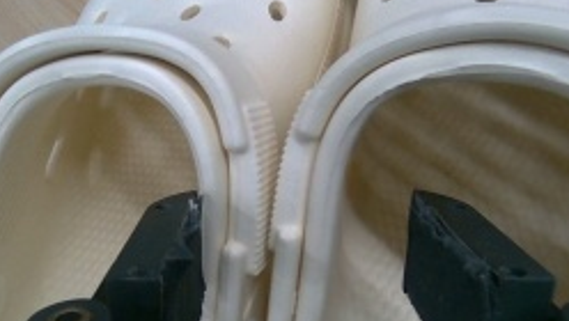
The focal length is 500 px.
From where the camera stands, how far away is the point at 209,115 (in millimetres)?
94

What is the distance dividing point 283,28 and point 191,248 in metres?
0.082

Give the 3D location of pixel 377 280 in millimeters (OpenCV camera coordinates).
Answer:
(31, 41, 166)

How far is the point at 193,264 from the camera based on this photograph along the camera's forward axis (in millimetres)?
81

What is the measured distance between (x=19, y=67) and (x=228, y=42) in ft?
0.169

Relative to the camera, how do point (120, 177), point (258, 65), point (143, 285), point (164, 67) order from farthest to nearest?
point (120, 177), point (258, 65), point (164, 67), point (143, 285)

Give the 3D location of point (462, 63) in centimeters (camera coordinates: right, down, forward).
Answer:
(2.9, -1.6, 8.3)

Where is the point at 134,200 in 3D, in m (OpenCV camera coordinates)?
(-0.055, 0.015, 0.178)

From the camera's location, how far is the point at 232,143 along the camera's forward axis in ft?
0.304

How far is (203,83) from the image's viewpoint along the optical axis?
0.093 meters

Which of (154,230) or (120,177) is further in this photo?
(120,177)

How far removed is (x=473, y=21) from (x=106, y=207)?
0.139 metres

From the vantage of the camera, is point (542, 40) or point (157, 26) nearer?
point (542, 40)

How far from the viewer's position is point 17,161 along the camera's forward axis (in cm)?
12.1

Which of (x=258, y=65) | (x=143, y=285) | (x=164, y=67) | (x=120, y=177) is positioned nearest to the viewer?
(x=143, y=285)

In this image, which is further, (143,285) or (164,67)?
(164,67)

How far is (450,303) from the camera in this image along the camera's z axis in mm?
84

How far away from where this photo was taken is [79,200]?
174 mm

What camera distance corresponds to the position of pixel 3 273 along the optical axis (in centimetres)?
13.9

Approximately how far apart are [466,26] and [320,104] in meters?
0.027

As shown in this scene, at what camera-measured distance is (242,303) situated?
0.112 meters

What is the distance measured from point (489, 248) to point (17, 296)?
135 millimetres

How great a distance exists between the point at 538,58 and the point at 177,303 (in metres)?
0.068
